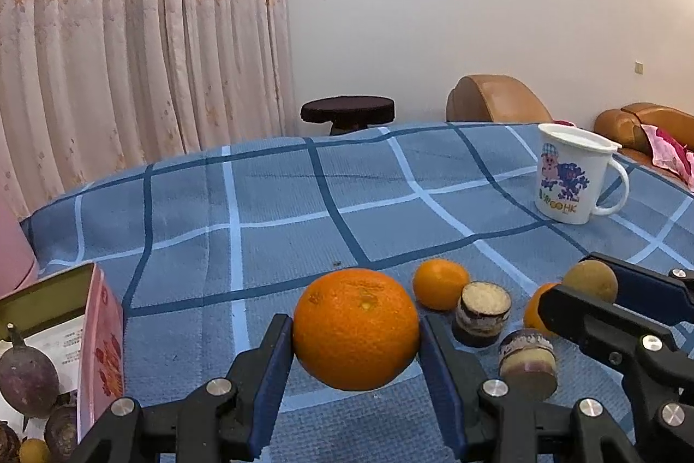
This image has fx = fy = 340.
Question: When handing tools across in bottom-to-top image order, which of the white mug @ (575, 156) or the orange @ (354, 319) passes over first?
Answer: The orange

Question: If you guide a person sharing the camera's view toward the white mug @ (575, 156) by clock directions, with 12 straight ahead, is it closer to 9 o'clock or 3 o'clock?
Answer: 3 o'clock

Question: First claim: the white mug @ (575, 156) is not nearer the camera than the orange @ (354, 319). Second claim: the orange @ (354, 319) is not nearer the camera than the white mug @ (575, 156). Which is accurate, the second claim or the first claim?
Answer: The first claim

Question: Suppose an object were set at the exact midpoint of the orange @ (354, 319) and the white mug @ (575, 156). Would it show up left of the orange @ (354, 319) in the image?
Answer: No

